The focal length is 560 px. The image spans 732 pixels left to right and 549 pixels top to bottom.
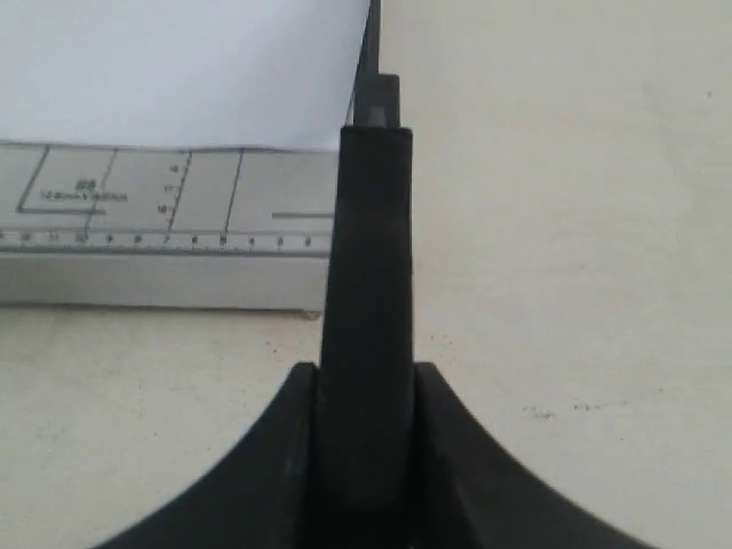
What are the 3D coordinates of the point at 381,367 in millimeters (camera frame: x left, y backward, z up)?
(-3, -95, -20)

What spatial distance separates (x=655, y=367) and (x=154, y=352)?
0.19 m

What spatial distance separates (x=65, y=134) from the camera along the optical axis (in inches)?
9.12

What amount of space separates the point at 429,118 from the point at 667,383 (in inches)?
6.42

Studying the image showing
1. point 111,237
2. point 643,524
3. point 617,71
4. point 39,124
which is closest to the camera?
point 643,524

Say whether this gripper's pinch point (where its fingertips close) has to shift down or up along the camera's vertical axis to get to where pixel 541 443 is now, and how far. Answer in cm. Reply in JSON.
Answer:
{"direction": "down", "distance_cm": 3.5}

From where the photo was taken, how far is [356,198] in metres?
0.11

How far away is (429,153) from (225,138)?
0.329ft

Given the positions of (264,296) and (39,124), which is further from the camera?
(39,124)

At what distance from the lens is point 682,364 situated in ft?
0.70

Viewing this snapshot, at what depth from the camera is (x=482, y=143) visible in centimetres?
28.1

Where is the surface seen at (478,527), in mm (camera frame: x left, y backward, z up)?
(-12, -61, -30)

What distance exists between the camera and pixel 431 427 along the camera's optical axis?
0.283ft

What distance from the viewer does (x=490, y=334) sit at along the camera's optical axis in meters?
0.22

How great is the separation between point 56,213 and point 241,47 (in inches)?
4.43

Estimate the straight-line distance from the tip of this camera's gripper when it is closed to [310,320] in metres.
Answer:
0.11

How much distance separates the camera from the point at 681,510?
0.604 ft

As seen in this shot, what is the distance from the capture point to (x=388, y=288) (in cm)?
10.2

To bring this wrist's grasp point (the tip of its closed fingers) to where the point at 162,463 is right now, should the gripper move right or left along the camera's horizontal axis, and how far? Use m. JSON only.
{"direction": "left", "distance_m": 0.068}

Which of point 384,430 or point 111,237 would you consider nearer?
point 384,430

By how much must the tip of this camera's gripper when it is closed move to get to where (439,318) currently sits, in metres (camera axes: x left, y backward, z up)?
(-0.031, -0.105, 0.005)

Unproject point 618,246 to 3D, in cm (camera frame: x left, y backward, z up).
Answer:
(-10.9, -24.4, 0.2)

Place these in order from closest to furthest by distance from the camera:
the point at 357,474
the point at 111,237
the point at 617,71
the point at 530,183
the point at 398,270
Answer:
the point at 357,474 < the point at 398,270 < the point at 111,237 < the point at 530,183 < the point at 617,71

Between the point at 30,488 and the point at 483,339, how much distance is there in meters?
0.17

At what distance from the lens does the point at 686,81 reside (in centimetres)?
30.4

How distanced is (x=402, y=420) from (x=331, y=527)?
29mm

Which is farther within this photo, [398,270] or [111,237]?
[111,237]
